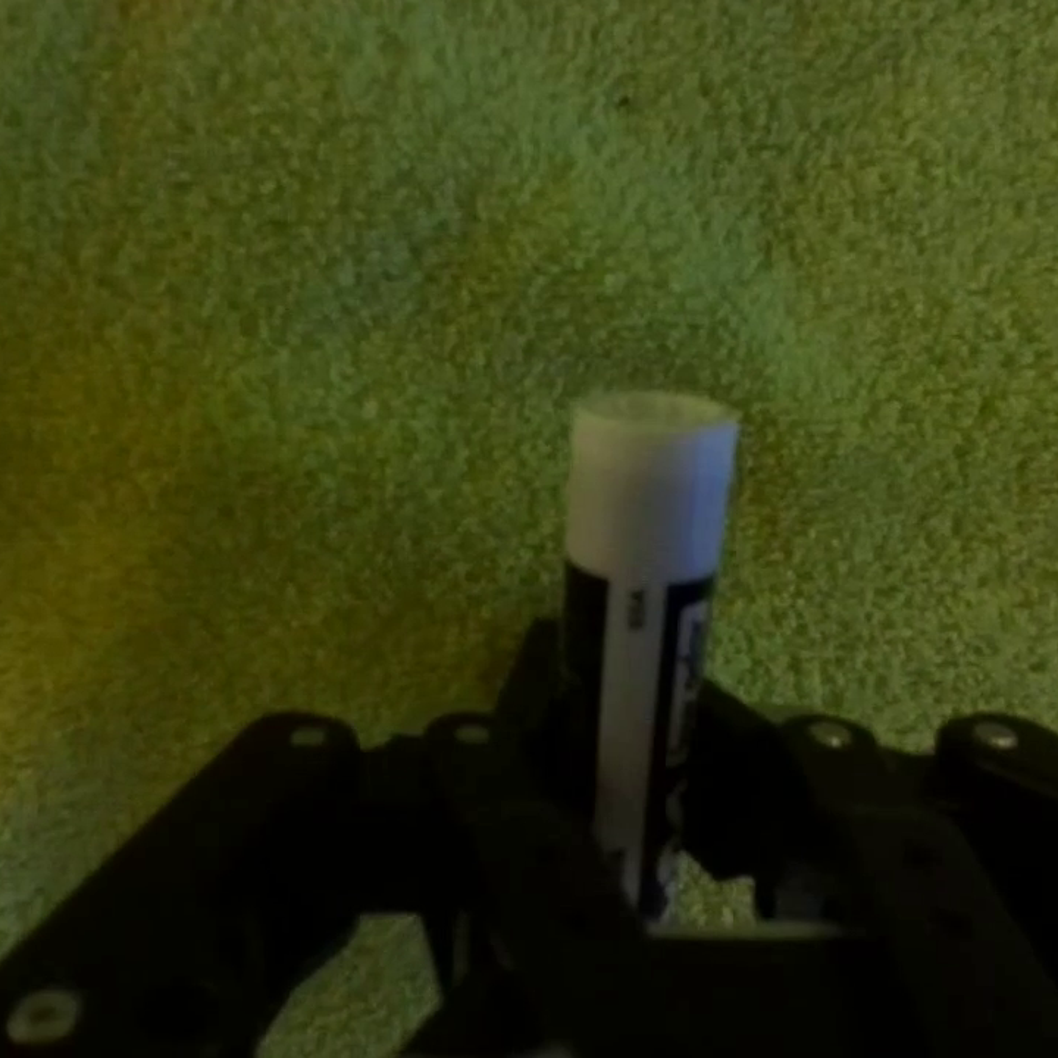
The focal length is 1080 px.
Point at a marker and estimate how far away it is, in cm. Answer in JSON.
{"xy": [654, 438], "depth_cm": 12.9}
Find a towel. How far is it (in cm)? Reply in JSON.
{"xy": [144, 291], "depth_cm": 15.2}
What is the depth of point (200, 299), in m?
0.153
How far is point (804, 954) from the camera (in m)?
0.094
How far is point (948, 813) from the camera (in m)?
0.120
